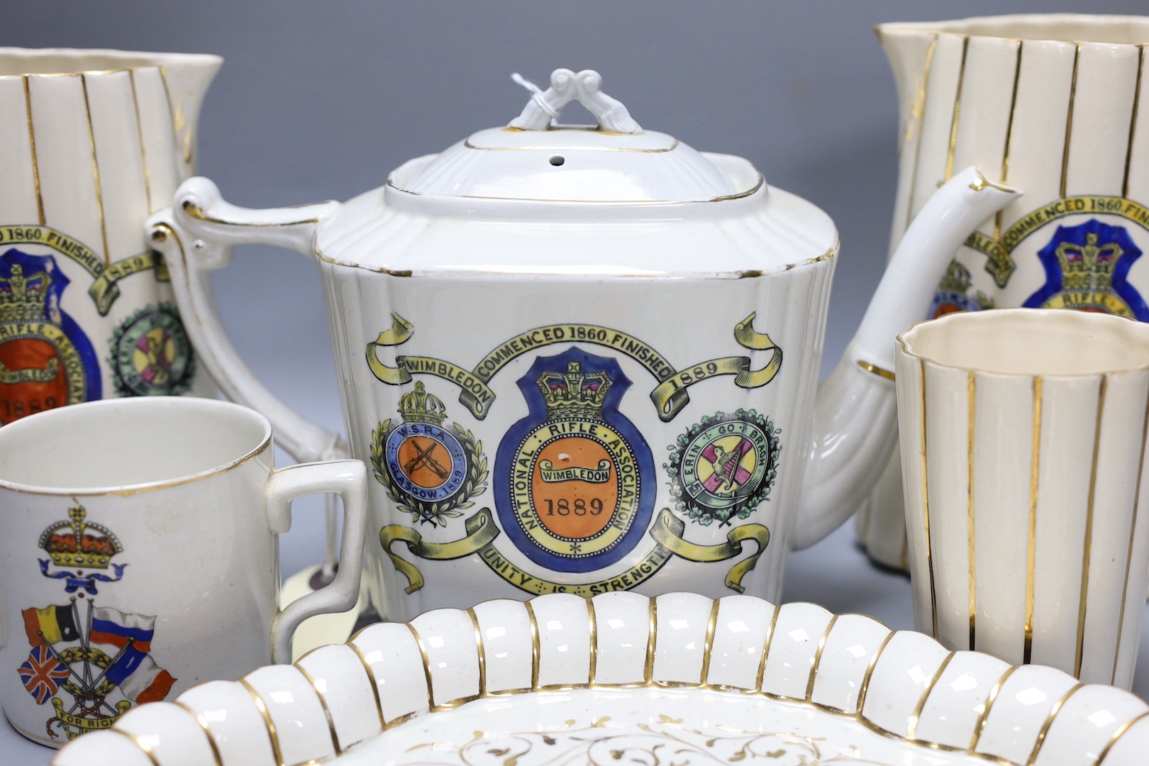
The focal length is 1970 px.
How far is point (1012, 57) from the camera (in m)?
0.603
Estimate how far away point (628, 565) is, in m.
0.579
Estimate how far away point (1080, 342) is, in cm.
56.4
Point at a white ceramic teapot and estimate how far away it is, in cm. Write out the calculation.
Position in the image: (579, 358)
Opposite edges: (186, 317), (889, 379)
Apparent size = √((889 − 186)² + (379 − 317)²) = 706 px
Actual size ≈ 20.4 cm
Distance = focal length × actual size / apparent size = 1970 × 20.4 / 706 = 56.9 cm
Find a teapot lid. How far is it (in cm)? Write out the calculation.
Position in the image: (571, 155)
Opposite edges: (392, 179), (743, 189)
Apparent size = √((743 − 392)² + (189 − 179)²) = 351 px
Actual size ≈ 10.3 cm
Distance = focal length × actual size / apparent size = 1970 × 10.3 / 351 = 57.8 cm
